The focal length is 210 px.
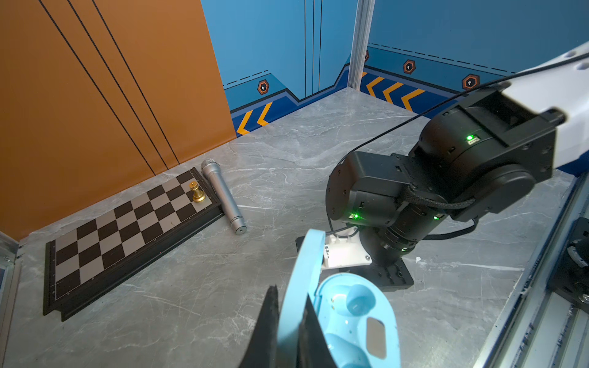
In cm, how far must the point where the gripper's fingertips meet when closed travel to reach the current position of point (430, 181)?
18.6

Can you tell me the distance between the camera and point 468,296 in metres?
0.340

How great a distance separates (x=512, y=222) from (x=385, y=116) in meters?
0.439

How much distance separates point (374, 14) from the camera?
76.7 cm

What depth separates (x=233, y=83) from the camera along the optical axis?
24.76 inches

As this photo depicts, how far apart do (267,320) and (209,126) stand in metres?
0.657

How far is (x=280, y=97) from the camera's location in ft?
2.502

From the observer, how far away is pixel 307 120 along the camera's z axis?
29.30 inches

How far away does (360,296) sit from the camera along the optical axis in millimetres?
110

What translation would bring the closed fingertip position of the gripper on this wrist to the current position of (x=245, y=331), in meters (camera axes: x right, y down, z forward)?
(-0.065, 0.175, 0.234)

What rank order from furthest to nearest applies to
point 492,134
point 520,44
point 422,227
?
point 520,44, point 422,227, point 492,134

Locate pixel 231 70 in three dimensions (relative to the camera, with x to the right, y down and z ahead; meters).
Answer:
(-0.162, -0.302, 0.605)

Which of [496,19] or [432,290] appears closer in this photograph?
[432,290]

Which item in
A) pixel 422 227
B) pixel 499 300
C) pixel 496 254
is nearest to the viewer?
pixel 422 227

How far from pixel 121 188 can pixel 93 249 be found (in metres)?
0.227

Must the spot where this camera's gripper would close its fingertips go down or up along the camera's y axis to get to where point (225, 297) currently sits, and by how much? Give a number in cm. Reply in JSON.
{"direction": "down", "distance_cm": 14.3}

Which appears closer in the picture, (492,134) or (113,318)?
(492,134)

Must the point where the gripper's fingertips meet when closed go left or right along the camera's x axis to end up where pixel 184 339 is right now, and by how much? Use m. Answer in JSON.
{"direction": "left", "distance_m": 0.161}

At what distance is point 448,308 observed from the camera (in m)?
0.331

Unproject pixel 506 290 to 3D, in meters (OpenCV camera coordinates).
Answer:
(0.365, 0.172, 0.343)

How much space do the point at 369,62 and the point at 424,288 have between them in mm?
818

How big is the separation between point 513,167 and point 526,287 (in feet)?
1.140

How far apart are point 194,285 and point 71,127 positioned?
1.410 feet

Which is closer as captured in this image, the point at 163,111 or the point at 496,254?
the point at 496,254

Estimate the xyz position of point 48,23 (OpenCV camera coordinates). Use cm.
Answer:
(-42.6, -26.3, 36.8)

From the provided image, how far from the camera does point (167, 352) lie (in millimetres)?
317

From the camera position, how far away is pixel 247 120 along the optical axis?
0.723 meters
